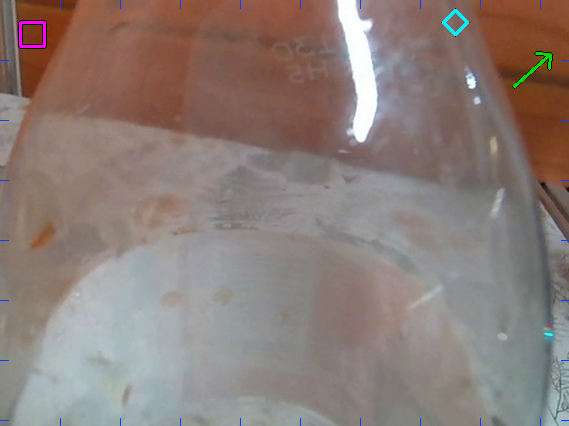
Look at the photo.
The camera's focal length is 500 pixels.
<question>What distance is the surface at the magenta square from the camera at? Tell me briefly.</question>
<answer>Roughly 66.9cm.</answer>
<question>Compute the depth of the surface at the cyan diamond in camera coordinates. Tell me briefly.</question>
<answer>55.3cm.</answer>
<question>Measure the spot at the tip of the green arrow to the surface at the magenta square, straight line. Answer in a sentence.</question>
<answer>They're about 65.7cm apart.</answer>
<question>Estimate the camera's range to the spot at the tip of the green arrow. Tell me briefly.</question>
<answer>Roughly 58.2cm from the viewpoint.</answer>
